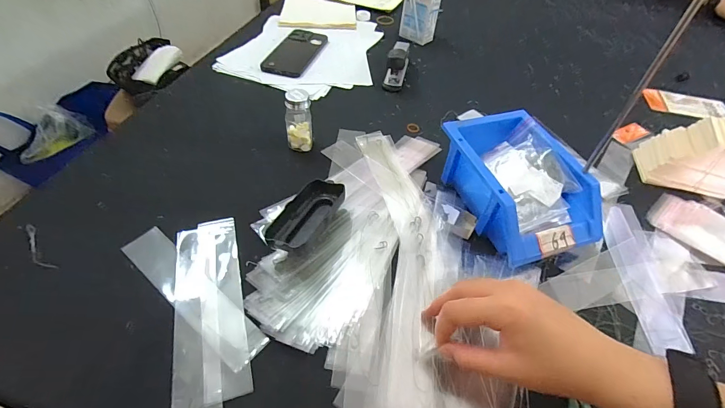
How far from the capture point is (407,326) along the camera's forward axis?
34.6 cm

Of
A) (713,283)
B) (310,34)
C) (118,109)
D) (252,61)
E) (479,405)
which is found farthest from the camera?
(118,109)

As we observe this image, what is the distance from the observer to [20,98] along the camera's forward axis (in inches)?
37.44

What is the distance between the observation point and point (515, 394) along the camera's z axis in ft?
1.012

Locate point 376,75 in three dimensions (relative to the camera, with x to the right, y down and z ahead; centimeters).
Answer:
(2.6, -23.4, 64.3)

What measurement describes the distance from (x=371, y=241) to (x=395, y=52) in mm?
365

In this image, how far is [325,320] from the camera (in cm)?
33.6

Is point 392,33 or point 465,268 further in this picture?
point 392,33

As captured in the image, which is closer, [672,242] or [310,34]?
[672,242]

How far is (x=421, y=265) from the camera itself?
1.266 feet

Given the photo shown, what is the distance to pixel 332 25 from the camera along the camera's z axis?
29.62 inches

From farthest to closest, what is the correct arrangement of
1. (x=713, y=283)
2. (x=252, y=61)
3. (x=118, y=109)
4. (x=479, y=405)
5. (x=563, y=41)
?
(x=118, y=109)
(x=563, y=41)
(x=252, y=61)
(x=713, y=283)
(x=479, y=405)

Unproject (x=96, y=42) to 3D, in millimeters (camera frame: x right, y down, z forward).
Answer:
(-831, -504, 1102)

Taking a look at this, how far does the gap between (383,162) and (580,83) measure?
469 millimetres

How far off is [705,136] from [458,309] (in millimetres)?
469

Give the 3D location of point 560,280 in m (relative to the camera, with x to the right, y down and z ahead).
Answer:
(0.220, 0.085, 0.393)

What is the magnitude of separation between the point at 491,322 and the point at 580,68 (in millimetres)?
668

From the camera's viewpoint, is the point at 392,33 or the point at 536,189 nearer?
the point at 536,189

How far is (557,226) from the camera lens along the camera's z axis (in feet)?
1.281

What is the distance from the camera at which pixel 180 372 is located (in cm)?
30.3

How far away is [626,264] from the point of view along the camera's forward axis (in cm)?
41.4

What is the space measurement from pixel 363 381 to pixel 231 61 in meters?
0.568

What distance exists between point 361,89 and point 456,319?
0.445 m
